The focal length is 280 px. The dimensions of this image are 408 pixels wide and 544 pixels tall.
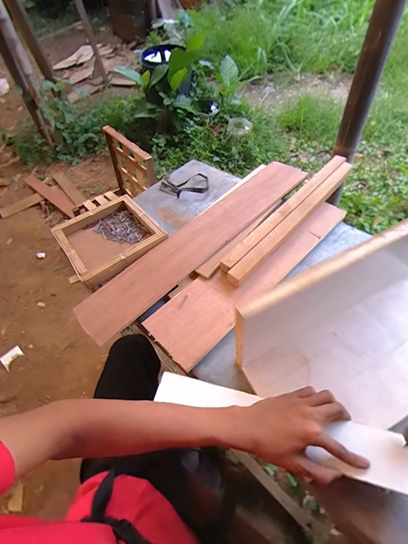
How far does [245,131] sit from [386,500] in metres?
2.211

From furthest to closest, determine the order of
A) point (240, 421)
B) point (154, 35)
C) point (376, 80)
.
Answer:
point (154, 35) → point (376, 80) → point (240, 421)

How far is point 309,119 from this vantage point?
7.489 ft

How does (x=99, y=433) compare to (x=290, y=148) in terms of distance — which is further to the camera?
(x=290, y=148)

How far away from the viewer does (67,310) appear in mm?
1380

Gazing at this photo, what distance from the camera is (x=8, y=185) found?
2.238 metres

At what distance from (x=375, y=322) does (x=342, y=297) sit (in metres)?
0.069

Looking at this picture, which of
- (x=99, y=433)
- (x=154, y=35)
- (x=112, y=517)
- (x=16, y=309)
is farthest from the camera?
(x=154, y=35)

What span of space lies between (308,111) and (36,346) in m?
2.546

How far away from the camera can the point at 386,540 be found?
1.133 ft

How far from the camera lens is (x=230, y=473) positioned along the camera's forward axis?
0.908m

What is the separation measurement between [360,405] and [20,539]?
1.428 ft

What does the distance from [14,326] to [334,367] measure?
1.494 metres

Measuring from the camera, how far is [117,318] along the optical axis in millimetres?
554

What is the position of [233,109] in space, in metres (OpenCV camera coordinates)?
(0.228, -1.259, 2.133)

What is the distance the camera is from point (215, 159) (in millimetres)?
2034

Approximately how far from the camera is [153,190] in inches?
34.62

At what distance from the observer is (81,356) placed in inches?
47.79

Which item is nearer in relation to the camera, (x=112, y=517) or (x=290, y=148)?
(x=112, y=517)

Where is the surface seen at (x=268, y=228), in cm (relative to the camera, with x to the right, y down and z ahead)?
(15.1, -10.2, 65.1)

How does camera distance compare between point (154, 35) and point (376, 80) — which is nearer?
point (376, 80)

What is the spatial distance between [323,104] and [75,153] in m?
2.124

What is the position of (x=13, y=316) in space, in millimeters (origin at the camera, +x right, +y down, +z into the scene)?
(-988, 229, 1419)
